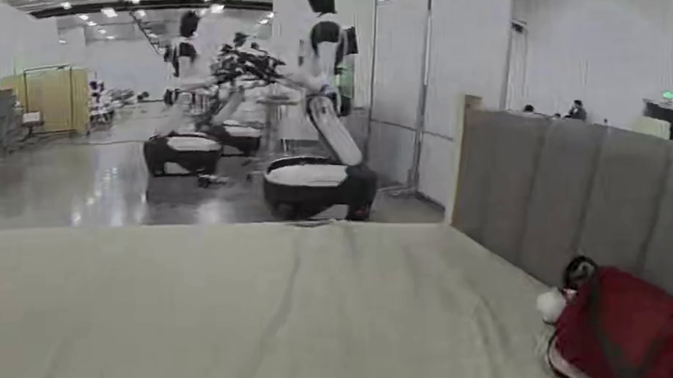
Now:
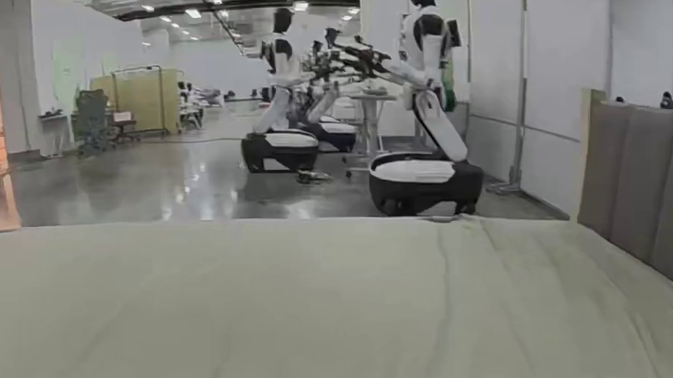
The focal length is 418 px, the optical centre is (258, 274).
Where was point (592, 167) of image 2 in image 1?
[464, 171]
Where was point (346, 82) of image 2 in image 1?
[250, 86]
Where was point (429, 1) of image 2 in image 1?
[329, 8]
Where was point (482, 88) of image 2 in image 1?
[385, 94]
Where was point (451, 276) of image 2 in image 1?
[297, 281]
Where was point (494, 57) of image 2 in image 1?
[397, 63]
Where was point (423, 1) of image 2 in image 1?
[323, 8]
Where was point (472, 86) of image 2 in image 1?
[374, 92]
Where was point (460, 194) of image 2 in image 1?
[352, 198]
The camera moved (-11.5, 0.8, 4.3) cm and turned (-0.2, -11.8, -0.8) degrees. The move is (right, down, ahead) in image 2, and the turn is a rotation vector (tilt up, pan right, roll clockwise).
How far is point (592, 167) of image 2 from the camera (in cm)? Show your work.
Match in image 1: (464, 171)
Lens distortion: too large to triangulate
Depth by eye ≈ 86.3 cm
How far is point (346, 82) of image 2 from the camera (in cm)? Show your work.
Match in image 1: (250, 86)
Lens distortion: too large to triangulate
Depth by eye ≈ 432.8 cm
